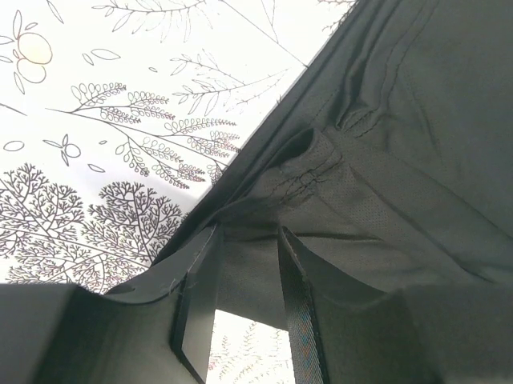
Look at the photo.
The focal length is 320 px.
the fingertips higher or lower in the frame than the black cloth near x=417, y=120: lower
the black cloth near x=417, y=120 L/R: right
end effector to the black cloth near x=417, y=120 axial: 3.6cm
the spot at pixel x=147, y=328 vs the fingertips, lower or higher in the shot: lower
